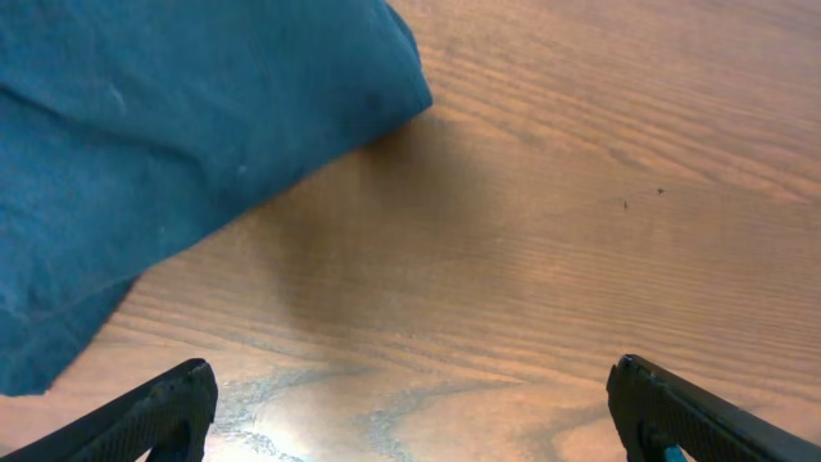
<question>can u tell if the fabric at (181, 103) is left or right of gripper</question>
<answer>For alignment with the fabric, the direction of travel is left.</answer>
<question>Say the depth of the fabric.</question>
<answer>The camera is separated from the fabric by 20.9 centimetres.</answer>
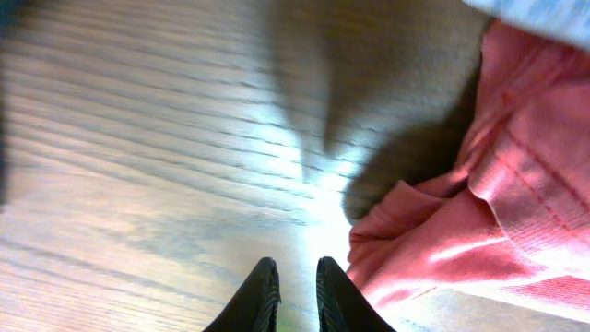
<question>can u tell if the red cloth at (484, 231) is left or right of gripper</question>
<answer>For alignment with the red cloth, the direction of travel is right.</answer>
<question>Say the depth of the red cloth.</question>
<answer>The camera is separated from the red cloth by 9.9 centimetres.</answer>
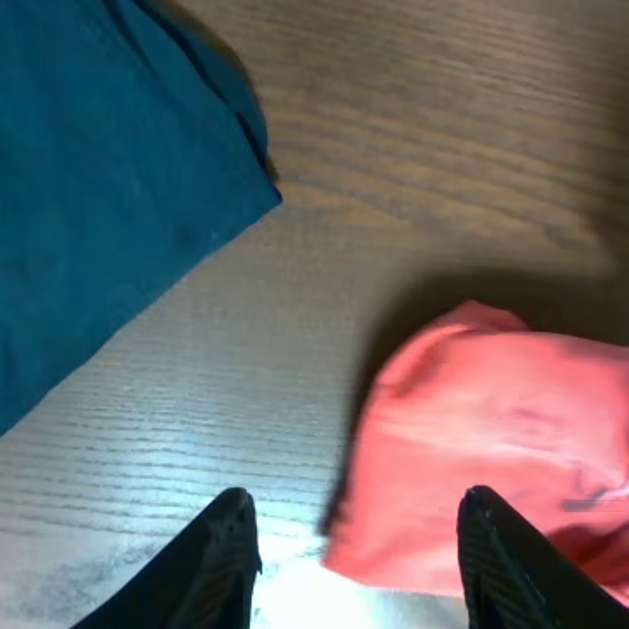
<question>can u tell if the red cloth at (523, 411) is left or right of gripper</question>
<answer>For alignment with the red cloth, the direction of travel is right.</answer>
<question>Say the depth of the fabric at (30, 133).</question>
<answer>The camera is separated from the fabric at (30, 133) by 21.7 centimetres.</answer>
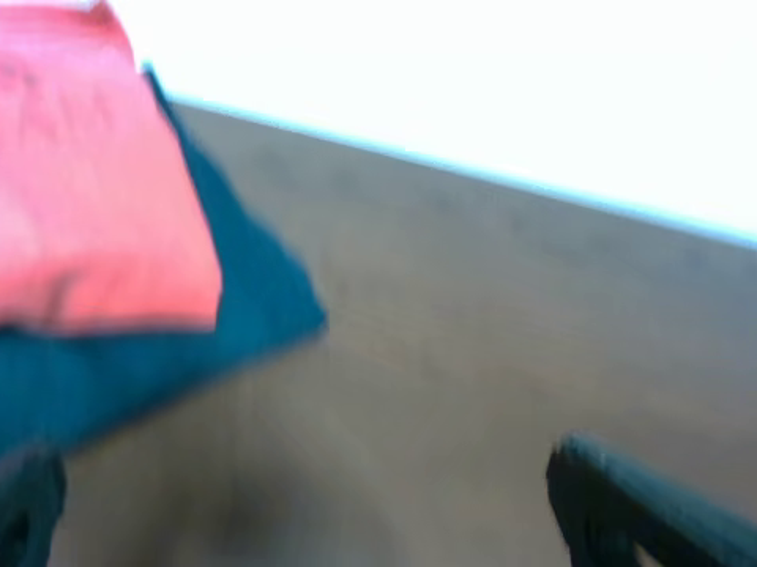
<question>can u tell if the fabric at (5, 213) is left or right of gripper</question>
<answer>For alignment with the fabric at (5, 213), the direction of travel is left.</answer>
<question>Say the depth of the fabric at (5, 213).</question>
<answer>The camera is separated from the fabric at (5, 213) by 21.6 centimetres.</answer>
